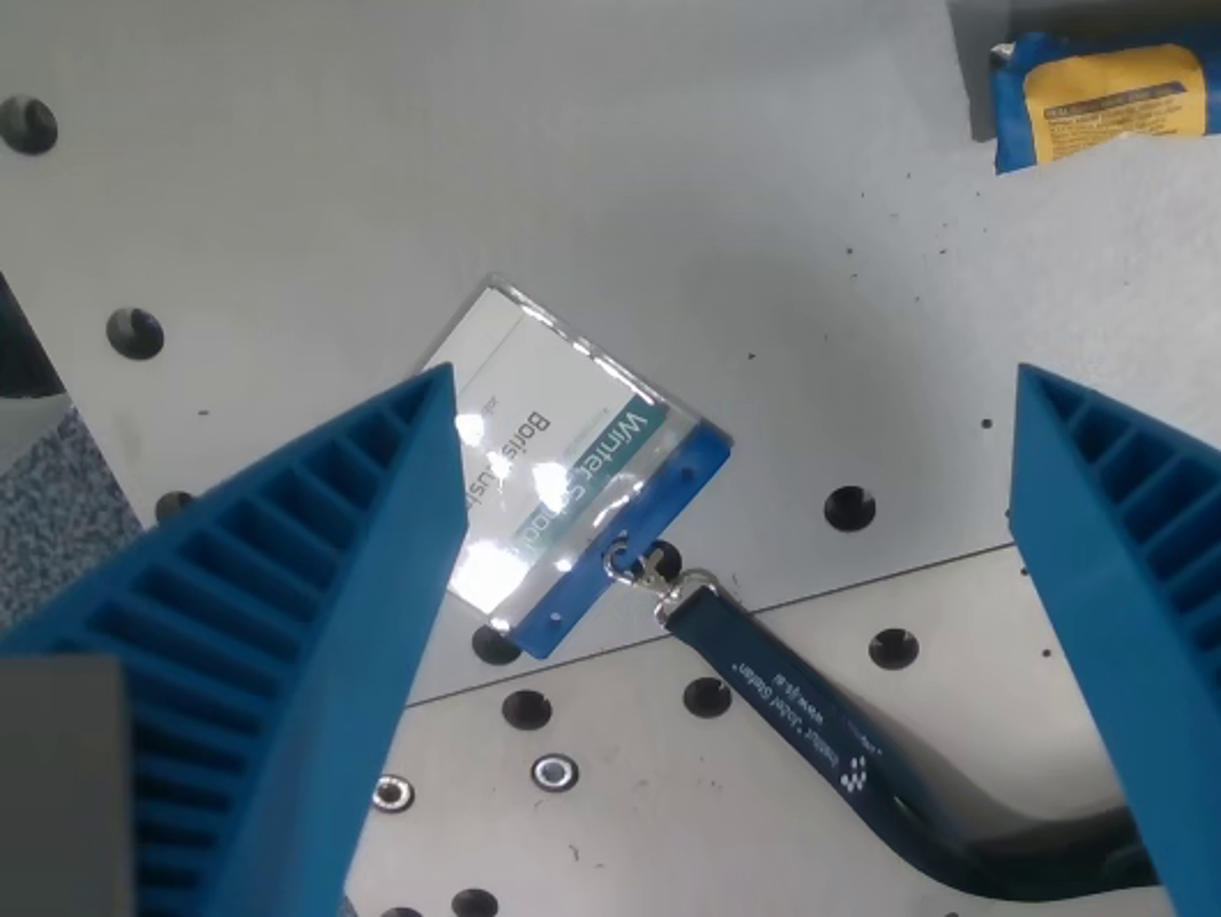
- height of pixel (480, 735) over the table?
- 0.000 metres
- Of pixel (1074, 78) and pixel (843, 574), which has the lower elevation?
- pixel (843, 574)
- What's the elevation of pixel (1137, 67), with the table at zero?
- 0.030 metres
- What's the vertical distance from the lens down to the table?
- 0.415 metres
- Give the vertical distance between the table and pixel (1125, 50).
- 0.021 metres
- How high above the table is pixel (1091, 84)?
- 0.031 metres
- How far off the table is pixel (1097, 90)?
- 0.032 metres
